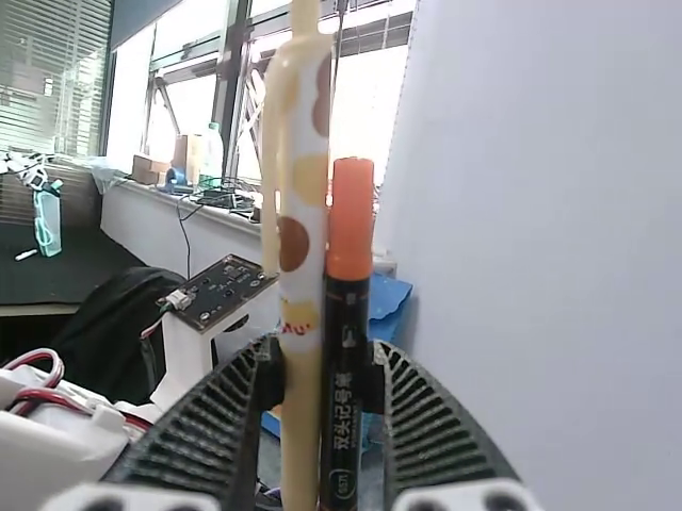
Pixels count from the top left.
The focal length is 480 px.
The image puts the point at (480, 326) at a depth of 594 mm.
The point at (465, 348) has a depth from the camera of 606 mm.
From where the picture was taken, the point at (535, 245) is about 549 mm away.
